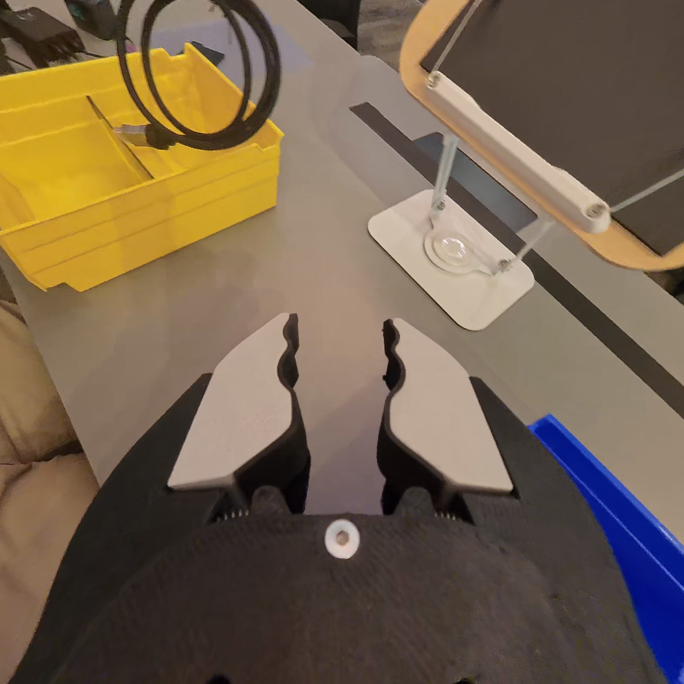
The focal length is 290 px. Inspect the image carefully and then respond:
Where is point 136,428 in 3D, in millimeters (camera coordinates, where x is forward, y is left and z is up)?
(279, 200, -84)

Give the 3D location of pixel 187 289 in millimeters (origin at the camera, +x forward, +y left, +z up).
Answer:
(347, 186, 64)

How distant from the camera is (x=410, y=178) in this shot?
489mm

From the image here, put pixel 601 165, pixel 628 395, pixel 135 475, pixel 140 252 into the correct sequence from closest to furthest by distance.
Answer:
1. pixel 135 475
2. pixel 601 165
3. pixel 140 252
4. pixel 628 395

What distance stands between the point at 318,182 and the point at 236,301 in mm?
244

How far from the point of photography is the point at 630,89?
22.4 cm

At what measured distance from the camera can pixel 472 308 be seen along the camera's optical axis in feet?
1.28

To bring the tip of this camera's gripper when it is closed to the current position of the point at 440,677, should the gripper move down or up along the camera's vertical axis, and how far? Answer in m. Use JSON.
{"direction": "down", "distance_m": 0.053}

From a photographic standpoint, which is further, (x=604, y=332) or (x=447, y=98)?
(x=604, y=332)

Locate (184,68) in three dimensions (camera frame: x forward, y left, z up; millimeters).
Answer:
(390, 215, 372)

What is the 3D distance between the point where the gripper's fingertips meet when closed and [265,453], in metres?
0.09

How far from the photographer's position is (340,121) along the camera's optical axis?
0.53m

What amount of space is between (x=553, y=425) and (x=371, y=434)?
0.16m

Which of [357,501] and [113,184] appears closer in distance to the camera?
[357,501]

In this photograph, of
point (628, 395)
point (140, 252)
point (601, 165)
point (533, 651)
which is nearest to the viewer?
point (533, 651)

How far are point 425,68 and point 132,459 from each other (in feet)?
1.32

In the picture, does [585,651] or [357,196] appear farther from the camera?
[357,196]

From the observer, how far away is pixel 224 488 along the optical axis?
61 millimetres

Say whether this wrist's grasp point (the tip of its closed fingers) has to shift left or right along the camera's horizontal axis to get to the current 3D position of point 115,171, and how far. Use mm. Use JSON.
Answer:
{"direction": "left", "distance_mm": 317}

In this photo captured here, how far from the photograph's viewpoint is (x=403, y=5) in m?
2.42

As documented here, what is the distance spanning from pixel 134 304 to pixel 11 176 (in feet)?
0.76

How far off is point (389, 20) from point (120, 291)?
3.21m

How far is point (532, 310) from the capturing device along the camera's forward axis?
0.41 m

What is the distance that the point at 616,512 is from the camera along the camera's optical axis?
22.8cm

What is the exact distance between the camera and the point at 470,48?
0.27 meters

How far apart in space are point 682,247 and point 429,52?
0.942 feet

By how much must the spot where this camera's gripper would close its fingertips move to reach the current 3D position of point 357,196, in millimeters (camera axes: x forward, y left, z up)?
(310, -25, 219)
